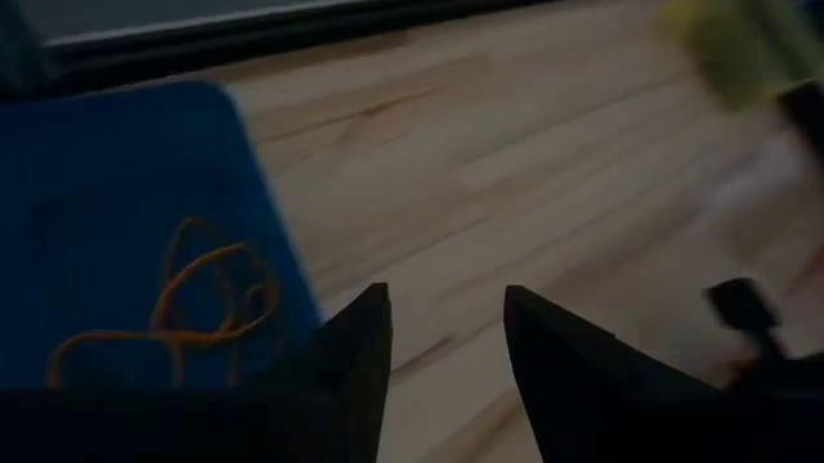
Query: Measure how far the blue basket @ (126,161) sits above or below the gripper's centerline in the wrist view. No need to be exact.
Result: Up by 14 mm.
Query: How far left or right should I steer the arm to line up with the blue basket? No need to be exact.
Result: Left by 179 mm.
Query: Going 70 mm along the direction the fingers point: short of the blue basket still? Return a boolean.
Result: True
